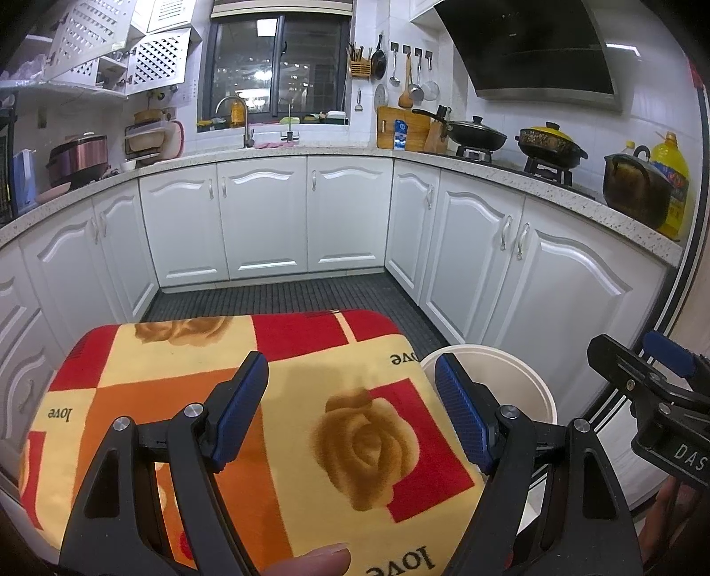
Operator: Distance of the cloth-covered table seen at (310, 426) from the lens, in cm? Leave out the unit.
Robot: 25.8
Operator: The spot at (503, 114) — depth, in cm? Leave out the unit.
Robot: 112.7
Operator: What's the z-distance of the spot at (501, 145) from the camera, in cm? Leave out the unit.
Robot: 102.0
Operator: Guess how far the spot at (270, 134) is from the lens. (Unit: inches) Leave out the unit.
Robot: 59.9
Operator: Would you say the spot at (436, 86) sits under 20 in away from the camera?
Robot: No.
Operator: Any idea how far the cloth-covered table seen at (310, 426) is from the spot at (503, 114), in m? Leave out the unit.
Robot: 1.685
